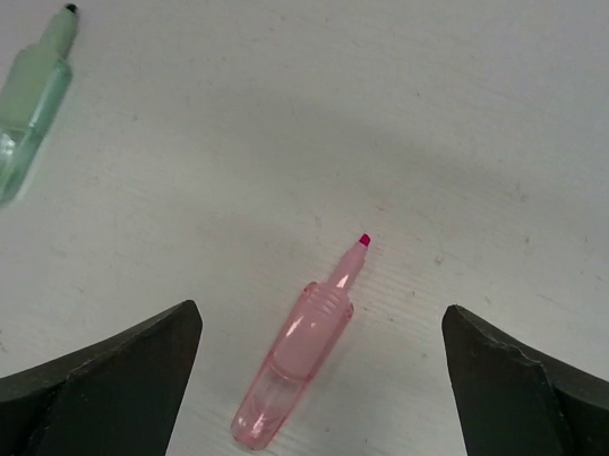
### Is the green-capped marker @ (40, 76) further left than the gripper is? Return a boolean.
True

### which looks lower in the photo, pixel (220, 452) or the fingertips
Pixel (220, 452).

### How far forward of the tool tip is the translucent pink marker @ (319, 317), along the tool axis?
3.3 centimeters.

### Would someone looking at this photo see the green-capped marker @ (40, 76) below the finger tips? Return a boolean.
False.

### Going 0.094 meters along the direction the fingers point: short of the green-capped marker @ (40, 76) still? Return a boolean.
True

